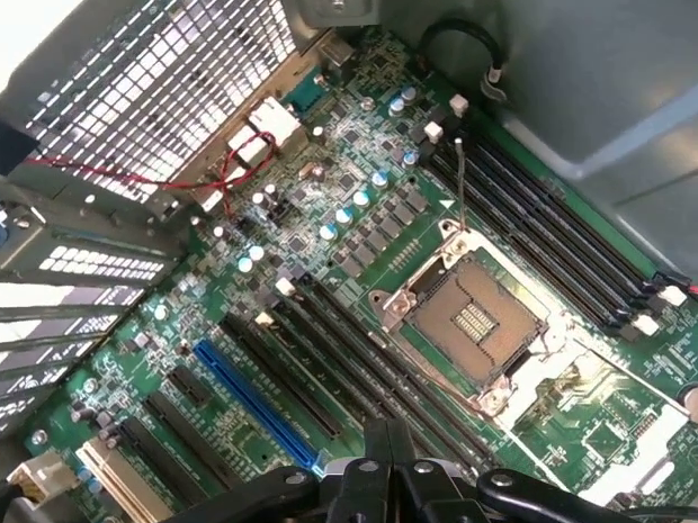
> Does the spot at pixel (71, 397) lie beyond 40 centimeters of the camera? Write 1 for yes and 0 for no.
0
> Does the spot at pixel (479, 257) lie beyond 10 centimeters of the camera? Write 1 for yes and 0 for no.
1
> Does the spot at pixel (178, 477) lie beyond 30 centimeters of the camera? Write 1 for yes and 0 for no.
0
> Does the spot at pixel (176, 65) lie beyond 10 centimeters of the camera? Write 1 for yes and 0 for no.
1
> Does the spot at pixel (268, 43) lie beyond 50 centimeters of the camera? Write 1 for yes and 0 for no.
0
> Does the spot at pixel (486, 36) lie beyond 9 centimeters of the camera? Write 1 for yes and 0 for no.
1
